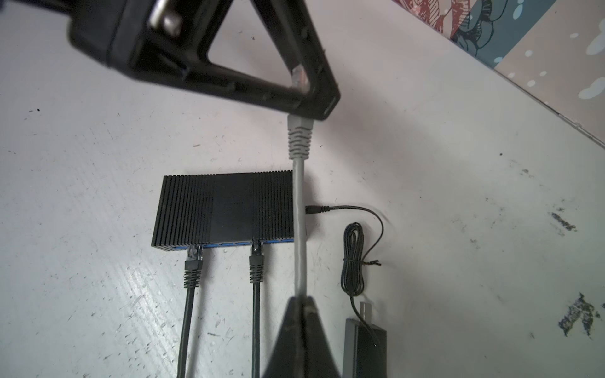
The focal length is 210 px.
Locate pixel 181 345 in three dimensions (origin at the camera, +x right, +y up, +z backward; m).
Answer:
(-0.099, -0.123, -0.174)

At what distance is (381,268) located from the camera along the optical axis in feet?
0.707

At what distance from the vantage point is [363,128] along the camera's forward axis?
279 mm

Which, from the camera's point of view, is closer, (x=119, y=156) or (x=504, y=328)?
(x=504, y=328)

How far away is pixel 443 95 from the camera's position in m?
0.308

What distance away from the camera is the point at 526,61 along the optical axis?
32.9cm

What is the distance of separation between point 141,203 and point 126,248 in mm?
44

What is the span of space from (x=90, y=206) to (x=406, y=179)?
35.3 cm

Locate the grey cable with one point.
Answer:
(299, 229)

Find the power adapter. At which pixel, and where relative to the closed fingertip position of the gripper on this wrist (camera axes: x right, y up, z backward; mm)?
(365, 346), offset (49, -64, -66)

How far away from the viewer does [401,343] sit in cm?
19.2

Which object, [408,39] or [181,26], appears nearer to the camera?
[181,26]

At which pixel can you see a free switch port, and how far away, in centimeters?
[225, 244], 20.6 centimeters

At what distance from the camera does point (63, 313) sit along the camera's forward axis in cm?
19.0

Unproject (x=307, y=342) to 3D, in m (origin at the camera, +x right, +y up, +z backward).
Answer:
(0.002, -0.047, -0.068)

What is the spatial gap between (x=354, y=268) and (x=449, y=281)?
0.102 metres

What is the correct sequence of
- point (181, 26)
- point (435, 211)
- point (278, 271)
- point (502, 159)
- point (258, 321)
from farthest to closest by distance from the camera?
point (502, 159) → point (435, 211) → point (278, 271) → point (258, 321) → point (181, 26)

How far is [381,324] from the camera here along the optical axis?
197mm

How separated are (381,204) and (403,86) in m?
0.180

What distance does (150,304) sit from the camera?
195mm
